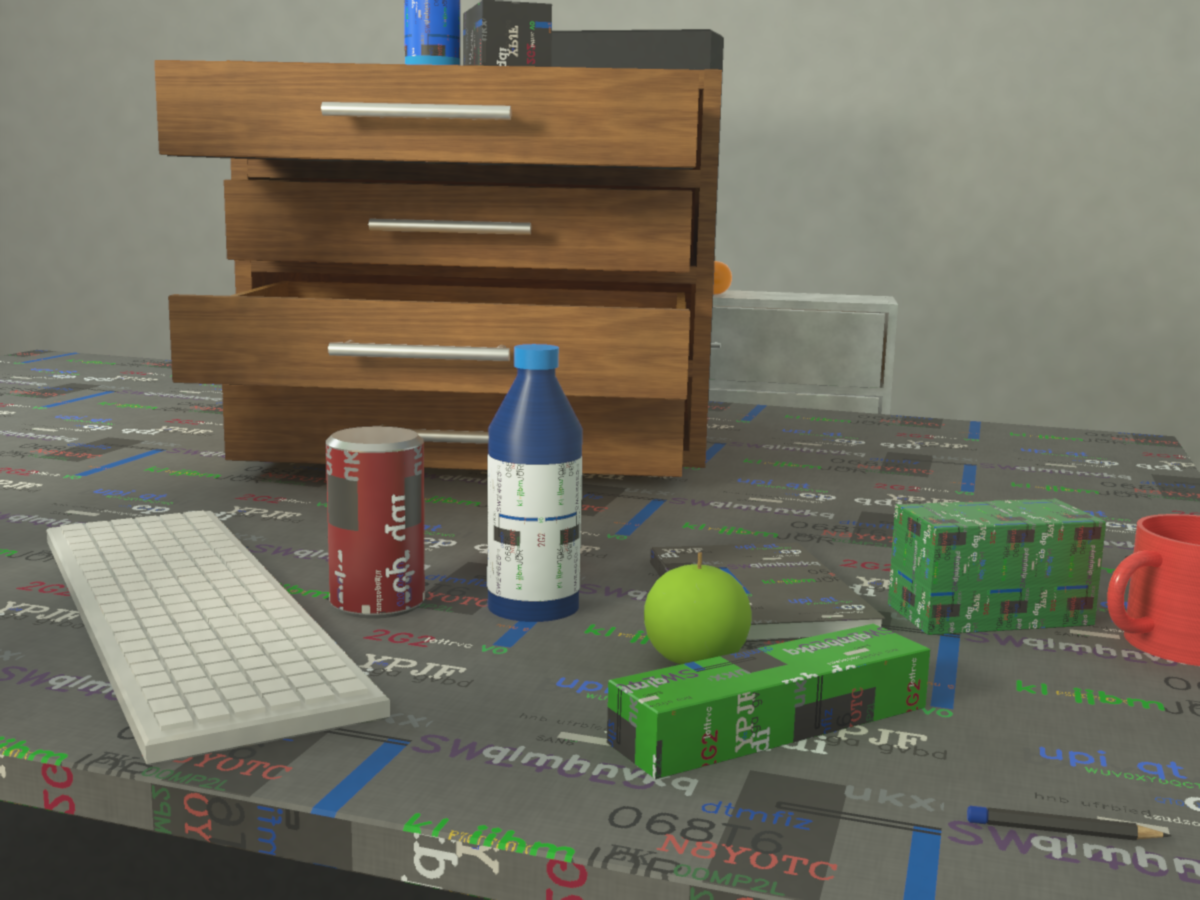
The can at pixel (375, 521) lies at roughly 84.5 cm from the camera.
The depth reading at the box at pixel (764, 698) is 67.1 cm.
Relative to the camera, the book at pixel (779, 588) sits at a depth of 90.6 cm.
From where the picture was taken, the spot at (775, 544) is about 101.5 cm away.
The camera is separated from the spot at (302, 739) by 68.0 cm.
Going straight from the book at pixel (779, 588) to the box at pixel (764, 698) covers 24.2 cm.
